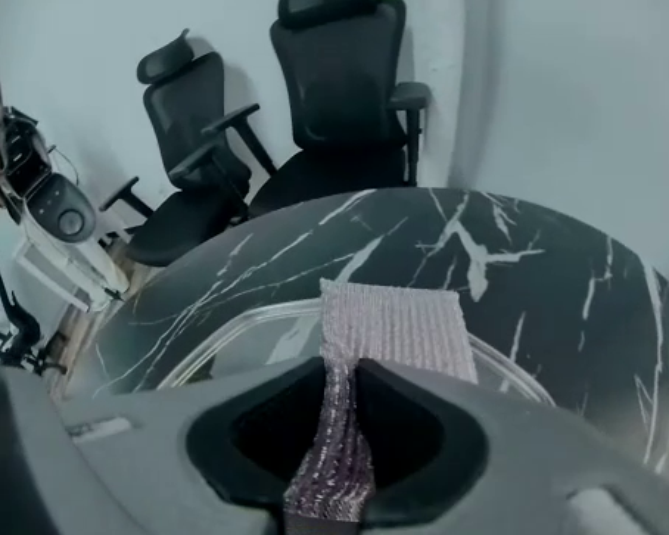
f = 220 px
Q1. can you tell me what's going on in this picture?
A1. a gripper is holding a shiny, ribbed purplish cloth over a clear container on a dark veined table, with black office chairs by the wall behind it.

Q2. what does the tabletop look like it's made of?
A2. it looks like dark marble or a marble-patterned surface with white veins.

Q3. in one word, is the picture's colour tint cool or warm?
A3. cool

Q4. From where the camera is, is the scouring cloth near (397, 327) the more distant one compared to the spot at (227, 208)?
A4. No.

